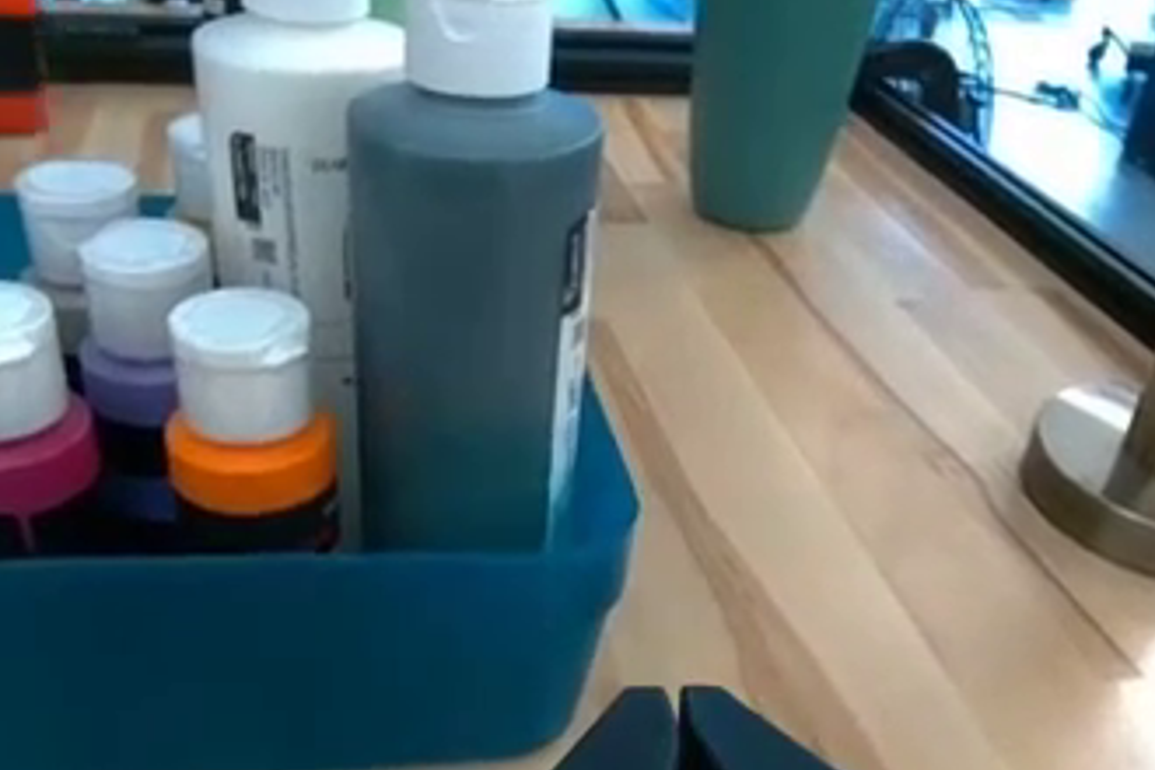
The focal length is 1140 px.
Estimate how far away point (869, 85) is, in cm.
72.7
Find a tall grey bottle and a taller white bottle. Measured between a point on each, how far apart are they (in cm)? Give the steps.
Tall grey bottle: pixel (474, 152), depth ≈ 20.3 cm
Taller white bottle: pixel (295, 54), depth ≈ 23.3 cm
Difference in the image plane ≈ 5.1 cm
Depth difference = 23.3 - 20.3 = 3.0 cm
Total distance = √(difference in the image plane² + depth difference²) = √(5.1² + 3.0²) = 5.9 cm
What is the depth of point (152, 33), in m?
0.662
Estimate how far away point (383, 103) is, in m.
0.211
